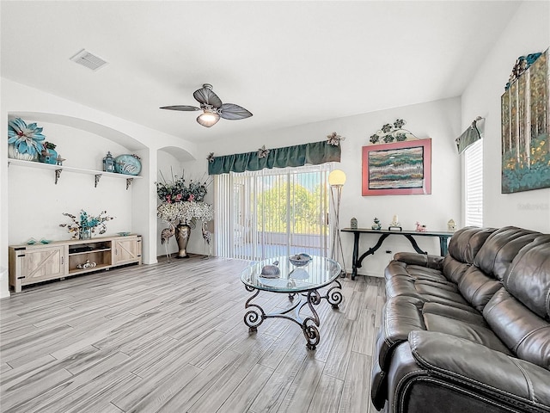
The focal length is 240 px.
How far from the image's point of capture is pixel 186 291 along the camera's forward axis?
10.6 ft

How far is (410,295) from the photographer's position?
1741 millimetres

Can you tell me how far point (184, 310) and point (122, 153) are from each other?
12.6 feet

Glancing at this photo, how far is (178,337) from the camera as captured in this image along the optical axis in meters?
2.09

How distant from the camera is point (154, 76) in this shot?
9.39 feet

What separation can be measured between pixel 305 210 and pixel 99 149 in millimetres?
4104

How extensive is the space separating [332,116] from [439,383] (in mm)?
4043

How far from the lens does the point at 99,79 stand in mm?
2967

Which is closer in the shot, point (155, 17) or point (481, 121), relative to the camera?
point (155, 17)

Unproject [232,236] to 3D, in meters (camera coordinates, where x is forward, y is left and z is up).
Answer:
(5.44, 0.97, -0.68)

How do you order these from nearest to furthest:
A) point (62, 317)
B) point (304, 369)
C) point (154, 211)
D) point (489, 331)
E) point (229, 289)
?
point (489, 331), point (304, 369), point (62, 317), point (229, 289), point (154, 211)

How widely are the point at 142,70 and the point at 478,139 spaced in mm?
3850

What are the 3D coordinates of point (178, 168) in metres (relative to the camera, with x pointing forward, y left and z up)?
(6.05, 2.45, 0.97)

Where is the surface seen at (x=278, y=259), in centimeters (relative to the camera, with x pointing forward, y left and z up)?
(298, -5, -66)

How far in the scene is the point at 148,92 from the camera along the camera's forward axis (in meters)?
3.29

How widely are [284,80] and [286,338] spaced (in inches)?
113

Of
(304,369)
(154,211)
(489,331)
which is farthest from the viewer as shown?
(154,211)

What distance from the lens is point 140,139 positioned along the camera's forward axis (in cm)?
460

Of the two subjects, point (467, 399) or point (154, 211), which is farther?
point (154, 211)

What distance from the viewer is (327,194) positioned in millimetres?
4371

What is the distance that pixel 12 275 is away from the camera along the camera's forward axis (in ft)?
10.6

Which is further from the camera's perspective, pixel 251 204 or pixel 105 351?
pixel 251 204

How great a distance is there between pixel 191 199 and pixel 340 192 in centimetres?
319
